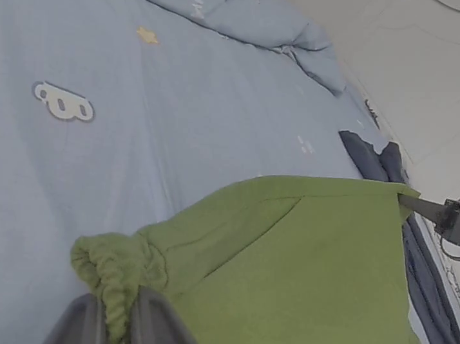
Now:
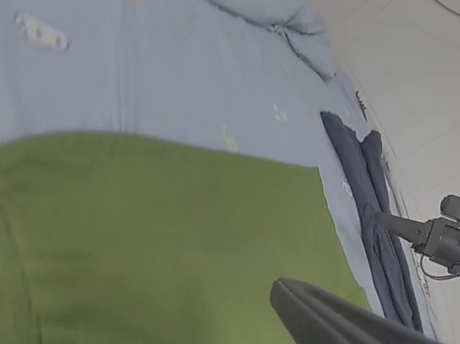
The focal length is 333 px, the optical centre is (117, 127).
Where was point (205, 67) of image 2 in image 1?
[230, 110]
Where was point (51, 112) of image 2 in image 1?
[90, 200]
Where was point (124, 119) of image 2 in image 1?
[165, 191]
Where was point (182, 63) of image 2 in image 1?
[208, 110]
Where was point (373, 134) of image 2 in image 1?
[392, 146]
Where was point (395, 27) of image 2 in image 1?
[396, 31]
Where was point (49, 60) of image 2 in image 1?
[78, 135]
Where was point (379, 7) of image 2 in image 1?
[377, 12]
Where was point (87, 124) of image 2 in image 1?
[129, 206]
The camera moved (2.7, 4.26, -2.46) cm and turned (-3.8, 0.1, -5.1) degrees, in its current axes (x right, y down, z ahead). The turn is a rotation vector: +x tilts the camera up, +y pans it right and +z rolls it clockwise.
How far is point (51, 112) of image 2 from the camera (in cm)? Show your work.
In image 1: (90, 200)
Lens distortion: small
With the camera's turn undone = (90, 200) rotated by (3.8, -0.1, 5.1) degrees = (84, 175)
Disparity in y = 175 − 112 = 63 px
Pixels from centre = 175 − 127 = 48 px
Depth = (focal length × move down − pixels from centre × move ahead) ÷ disparity = (333 × 4.26 − 48 × (-2.46)) ÷ 63 = (1418.58 − (-118.08)) ÷ 63 = 1536.66 ÷ 63 = 24.4 cm
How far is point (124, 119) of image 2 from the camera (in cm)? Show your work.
In image 1: (165, 191)
Lens distortion: small
With the camera's turn undone = (165, 191) rotated by (3.8, -0.1, 5.1) degrees = (159, 172)
Disparity in y = 172 − 119 = 53 px
Pixels from centre = 172 − 127 = 45 px
Depth = (focal length × move down − pixels from centre × move ahead) ÷ disparity = (333 × 4.26 − 45 × (-2.46)) ÷ 53 = (1418.58 − (-110.7)) ÷ 53 = 1529.28 ÷ 53 = 28.9 cm
